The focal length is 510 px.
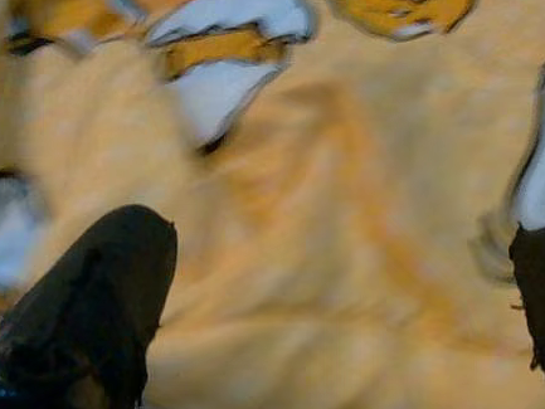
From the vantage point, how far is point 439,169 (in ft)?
0.869

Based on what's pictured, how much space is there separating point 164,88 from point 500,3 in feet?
0.916

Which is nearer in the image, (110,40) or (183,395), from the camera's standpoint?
(183,395)

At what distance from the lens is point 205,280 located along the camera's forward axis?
221mm

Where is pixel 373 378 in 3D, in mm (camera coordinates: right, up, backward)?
(42, -72, -210)

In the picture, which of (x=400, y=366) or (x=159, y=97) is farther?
(x=159, y=97)

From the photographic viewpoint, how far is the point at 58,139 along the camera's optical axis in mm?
281

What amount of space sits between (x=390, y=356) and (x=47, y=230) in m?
0.168

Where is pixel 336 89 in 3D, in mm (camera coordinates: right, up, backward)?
(32, 56, -250)

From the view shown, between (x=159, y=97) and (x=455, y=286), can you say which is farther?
(x=159, y=97)

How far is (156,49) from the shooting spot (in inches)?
15.45

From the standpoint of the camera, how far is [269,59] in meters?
0.363

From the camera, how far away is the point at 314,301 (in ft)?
0.708

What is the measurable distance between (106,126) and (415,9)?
27.3 cm

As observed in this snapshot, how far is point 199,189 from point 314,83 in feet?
0.253

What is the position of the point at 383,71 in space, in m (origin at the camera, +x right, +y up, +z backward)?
(0.067, 0.079, -0.299)

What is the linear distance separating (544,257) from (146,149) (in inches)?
7.95

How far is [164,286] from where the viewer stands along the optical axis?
98 mm

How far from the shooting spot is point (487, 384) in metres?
0.207

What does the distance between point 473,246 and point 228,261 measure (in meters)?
0.115

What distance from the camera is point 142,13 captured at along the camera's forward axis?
1.475ft

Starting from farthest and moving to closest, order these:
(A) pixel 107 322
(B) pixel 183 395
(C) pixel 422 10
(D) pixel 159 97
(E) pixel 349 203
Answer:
(C) pixel 422 10 > (D) pixel 159 97 > (E) pixel 349 203 > (B) pixel 183 395 > (A) pixel 107 322

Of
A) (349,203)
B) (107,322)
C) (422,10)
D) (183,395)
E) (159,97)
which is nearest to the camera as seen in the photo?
(107,322)
